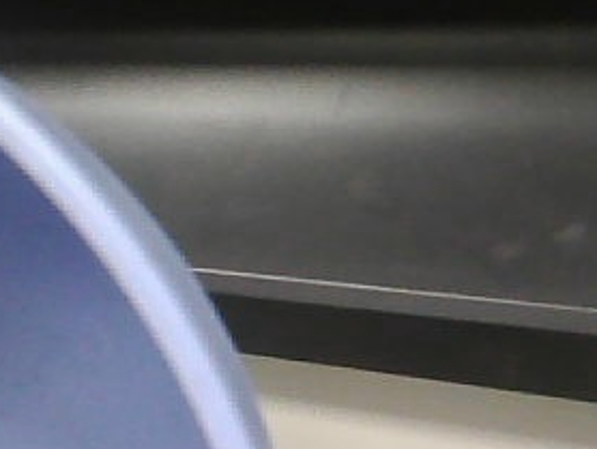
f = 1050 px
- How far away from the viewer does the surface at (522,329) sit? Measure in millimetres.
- about 278 mm
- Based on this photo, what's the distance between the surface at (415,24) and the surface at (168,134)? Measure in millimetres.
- about 91 mm
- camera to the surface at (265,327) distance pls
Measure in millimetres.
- about 314 mm
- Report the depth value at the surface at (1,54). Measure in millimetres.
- about 403 mm
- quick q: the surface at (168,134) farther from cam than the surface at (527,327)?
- yes
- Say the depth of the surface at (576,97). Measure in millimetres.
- about 313 mm
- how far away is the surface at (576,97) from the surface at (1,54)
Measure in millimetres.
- about 217 mm
